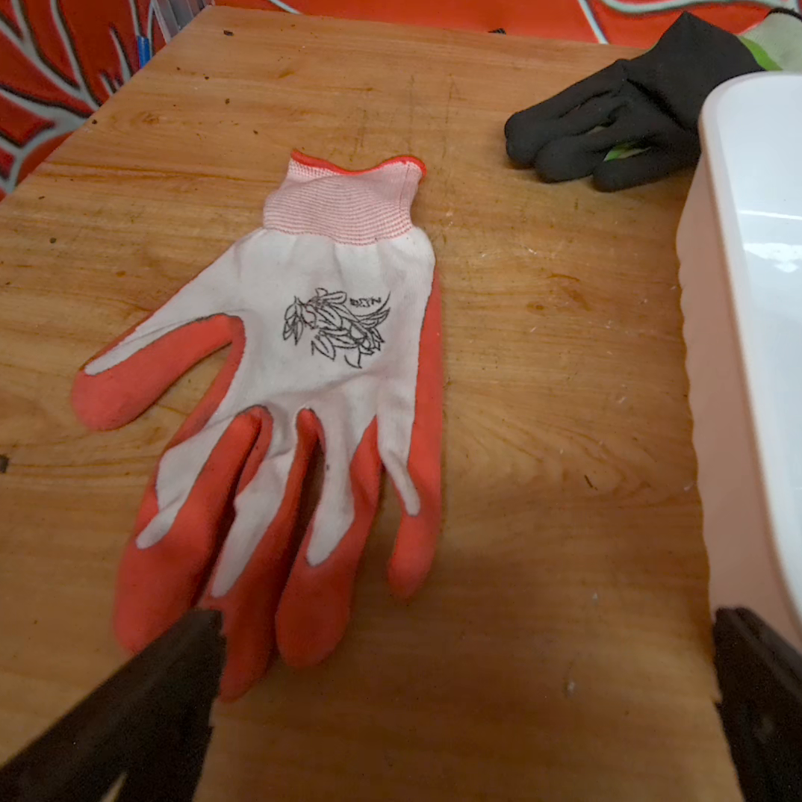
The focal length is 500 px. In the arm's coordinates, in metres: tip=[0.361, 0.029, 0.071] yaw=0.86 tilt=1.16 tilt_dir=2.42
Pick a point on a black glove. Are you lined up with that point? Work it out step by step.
Black glove: pixel (635, 104)
Spot straight below the gripper: (456, 681)
Error right in the picture ≈ 0.099 m
Error up in the picture ≈ 0.256 m
Picture right, in the arm's axes = (cos(yaw), sin(yaw)) = (cos(0.86), sin(0.86)) = (0.652, 0.758)
Picture up, in the arm's axes = (-sin(yaw), cos(yaw)) = (-0.758, 0.652)
Move = error right × picture right + error up × picture up = 0.099 × (0.652, 0.758) + 0.256 × (-0.758, 0.652) = (-0.130, 0.242) m
Goal = tip + move = (0.361, 0.029) + (-0.130, 0.242) = (0.231, 0.271) m
Length of the move = √((-0.130)² + 0.242²) = 0.275 m
Lined up (within 0.02 m)? 0.275 ≥ 0.02, so no
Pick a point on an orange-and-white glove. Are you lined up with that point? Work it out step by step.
Orange-and-white glove: pixel (316, 300)
Spot straight below the gripper: (456, 681)
Error right in the picture ≈ -0.055 m
Error up in the picture ≈ 0.116 m
Picture right, in the arm's axes = (cos(yaw), sin(yaw)) = (cos(0.86), sin(0.86)) = (0.652, 0.758)
Picture up, in the arm's axes = (-sin(yaw), cos(yaw)) = (-0.758, 0.652)
Move = error right × picture right + error up × picture up = -0.055 × (0.652, 0.758) + 0.116 × (-0.758, 0.652) = (-0.124, 0.034) m
Goal = tip + move = (0.361, 0.029) + (-0.124, 0.034) = (0.237, 0.063) m
Length of the move = √((-0.124)² + 0.034²) = 0.129 m
Lined up (within 0.02 m)? 0.129 ≥ 0.02, so no
